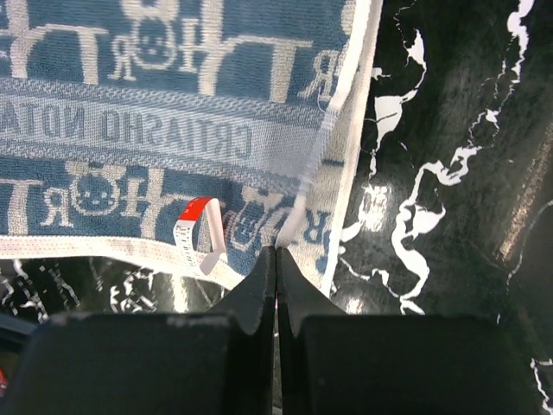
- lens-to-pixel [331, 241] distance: 0.20 m
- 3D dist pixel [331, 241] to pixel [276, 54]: 0.11 m
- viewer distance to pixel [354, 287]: 0.22 m
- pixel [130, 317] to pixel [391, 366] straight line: 0.03 m
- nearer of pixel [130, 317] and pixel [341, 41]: pixel [130, 317]
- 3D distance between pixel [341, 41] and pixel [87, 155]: 0.16 m
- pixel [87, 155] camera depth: 0.20 m
